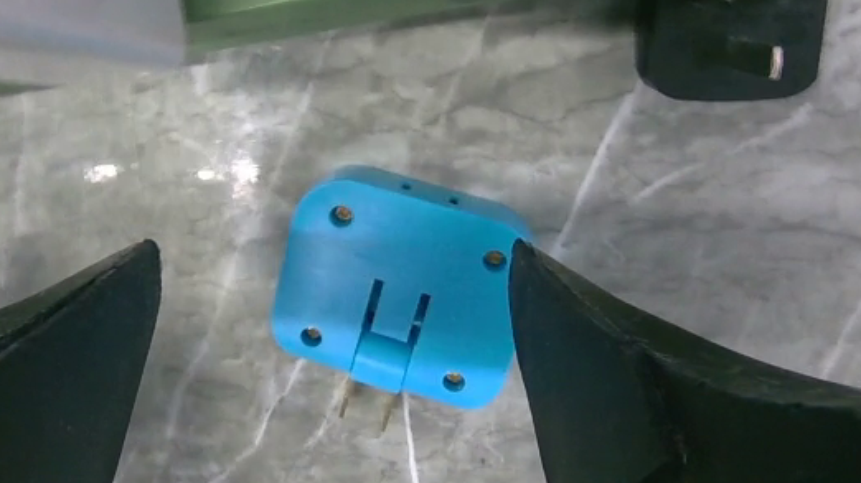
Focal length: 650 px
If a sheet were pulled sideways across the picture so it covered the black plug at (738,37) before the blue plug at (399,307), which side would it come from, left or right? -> Right.
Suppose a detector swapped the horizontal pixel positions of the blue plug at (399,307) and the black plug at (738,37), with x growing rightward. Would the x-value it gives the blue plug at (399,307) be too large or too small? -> Too large.
